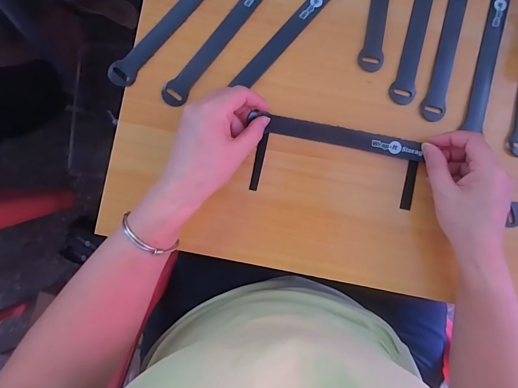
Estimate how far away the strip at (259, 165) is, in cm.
33.1
